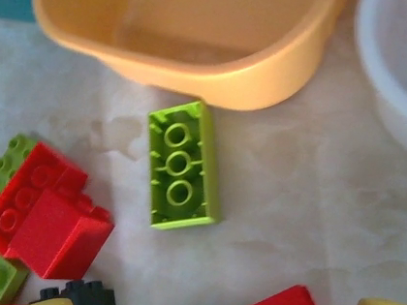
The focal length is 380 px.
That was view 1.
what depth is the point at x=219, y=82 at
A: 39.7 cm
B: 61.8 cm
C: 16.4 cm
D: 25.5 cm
C
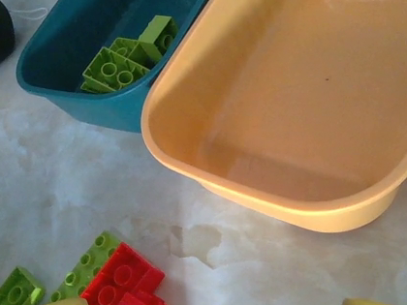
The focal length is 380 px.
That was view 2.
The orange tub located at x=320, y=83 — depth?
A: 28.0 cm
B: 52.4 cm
A
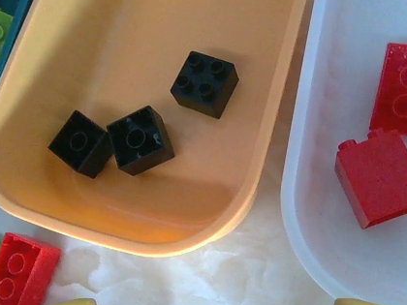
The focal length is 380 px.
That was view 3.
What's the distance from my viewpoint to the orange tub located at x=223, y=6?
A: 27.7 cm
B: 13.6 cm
A
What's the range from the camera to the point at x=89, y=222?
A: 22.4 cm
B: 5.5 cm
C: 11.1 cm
A
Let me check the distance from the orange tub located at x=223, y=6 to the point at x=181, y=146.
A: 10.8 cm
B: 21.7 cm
A
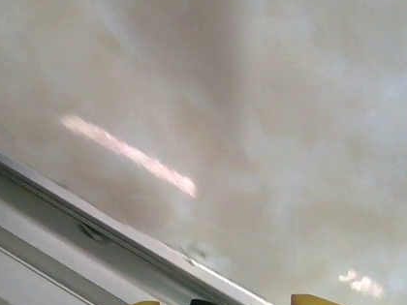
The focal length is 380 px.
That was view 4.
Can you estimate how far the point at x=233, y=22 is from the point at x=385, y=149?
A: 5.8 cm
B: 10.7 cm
A
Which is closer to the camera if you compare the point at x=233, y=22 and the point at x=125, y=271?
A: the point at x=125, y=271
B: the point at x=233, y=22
B
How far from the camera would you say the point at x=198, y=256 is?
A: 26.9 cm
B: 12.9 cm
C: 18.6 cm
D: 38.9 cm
B
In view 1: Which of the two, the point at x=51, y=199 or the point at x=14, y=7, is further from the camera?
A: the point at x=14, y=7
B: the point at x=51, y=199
A
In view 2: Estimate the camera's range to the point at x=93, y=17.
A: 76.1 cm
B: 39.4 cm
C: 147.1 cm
B
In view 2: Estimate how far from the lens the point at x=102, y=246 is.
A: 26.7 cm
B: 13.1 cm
A
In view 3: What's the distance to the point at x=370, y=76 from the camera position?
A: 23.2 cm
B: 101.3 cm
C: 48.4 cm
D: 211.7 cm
A
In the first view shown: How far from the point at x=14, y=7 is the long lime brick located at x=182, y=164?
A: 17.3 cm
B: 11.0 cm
A
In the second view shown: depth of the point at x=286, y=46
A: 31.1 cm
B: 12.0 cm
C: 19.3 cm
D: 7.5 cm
A
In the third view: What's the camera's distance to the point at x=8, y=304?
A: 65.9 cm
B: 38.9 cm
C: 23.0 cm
C
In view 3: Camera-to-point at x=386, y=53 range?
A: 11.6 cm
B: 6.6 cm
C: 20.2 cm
C
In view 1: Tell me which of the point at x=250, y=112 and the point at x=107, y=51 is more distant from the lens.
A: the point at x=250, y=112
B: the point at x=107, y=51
A
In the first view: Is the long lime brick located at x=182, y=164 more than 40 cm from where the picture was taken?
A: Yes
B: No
B
